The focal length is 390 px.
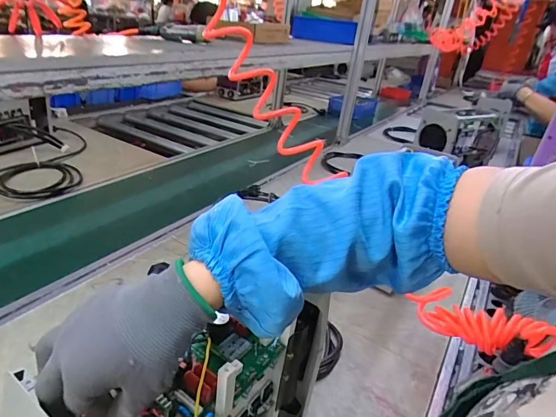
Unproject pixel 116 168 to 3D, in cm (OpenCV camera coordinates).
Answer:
(-53.0, -13.0, 123.5)

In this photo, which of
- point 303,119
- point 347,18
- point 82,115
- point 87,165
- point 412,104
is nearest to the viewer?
point 87,165

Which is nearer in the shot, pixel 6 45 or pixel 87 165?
pixel 6 45

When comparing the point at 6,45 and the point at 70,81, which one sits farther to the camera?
the point at 6,45

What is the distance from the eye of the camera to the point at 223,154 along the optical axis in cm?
144.4

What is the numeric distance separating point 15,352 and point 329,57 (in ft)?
3.996

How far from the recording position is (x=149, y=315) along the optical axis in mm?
249

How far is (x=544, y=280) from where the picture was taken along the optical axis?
0.254 metres

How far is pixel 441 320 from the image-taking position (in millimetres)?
616

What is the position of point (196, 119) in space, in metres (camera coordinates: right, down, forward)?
(-0.416, -0.455, 1.953)

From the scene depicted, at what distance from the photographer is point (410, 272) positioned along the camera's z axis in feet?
0.978

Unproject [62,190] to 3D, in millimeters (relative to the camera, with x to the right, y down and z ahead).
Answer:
(-595, -49, 1029)

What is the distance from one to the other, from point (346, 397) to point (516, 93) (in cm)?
166.9

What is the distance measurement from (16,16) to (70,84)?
1.245ft

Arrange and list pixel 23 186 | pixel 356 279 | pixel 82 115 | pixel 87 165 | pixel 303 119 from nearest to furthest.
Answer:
pixel 356 279, pixel 23 186, pixel 87 165, pixel 82 115, pixel 303 119

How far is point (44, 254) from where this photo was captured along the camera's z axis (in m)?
0.780

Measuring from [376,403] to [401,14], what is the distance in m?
2.238

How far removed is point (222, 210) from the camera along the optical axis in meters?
0.283

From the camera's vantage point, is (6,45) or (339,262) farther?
(6,45)

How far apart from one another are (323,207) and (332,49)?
3.868 ft

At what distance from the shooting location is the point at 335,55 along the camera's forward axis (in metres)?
1.375

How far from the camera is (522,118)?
218.1 centimetres

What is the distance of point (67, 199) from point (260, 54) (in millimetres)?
638
